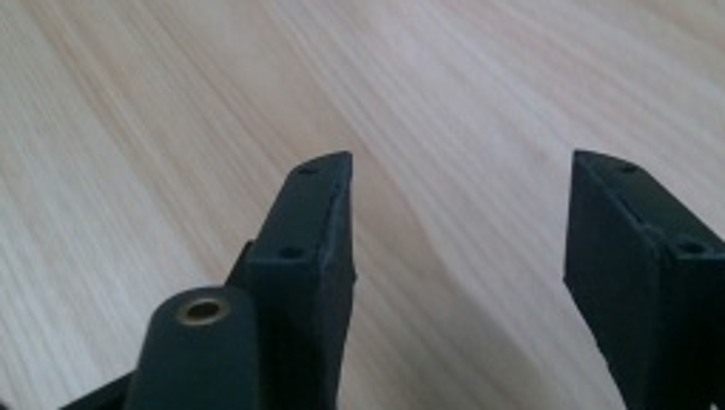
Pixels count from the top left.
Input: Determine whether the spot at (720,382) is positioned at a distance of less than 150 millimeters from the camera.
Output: Yes
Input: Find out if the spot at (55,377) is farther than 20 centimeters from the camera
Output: No
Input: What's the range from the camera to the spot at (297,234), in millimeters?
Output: 75
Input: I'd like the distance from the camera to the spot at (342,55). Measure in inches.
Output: 6.5
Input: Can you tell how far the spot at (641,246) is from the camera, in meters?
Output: 0.071
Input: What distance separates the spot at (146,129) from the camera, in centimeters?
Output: 15.9
